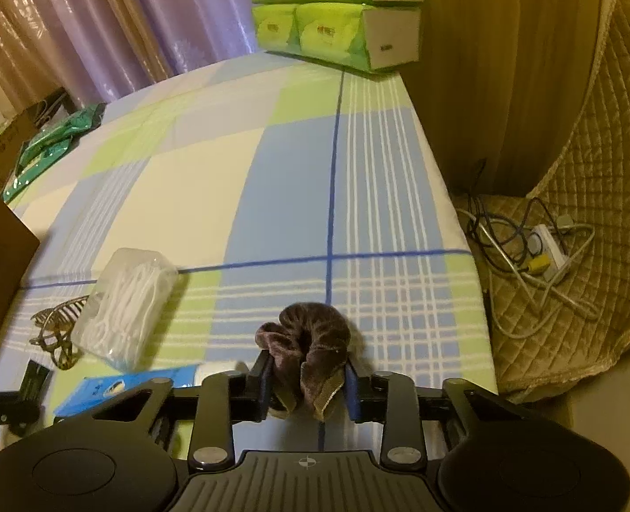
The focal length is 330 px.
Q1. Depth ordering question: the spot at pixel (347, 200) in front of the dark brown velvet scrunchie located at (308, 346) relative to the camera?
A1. no

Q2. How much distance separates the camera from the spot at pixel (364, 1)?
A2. 27.5 centimetres

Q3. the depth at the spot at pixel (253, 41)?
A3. 121.1 centimetres

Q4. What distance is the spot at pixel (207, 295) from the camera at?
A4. 21.4 centimetres

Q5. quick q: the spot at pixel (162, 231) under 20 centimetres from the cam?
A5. no

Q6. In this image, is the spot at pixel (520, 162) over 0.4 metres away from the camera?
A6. yes

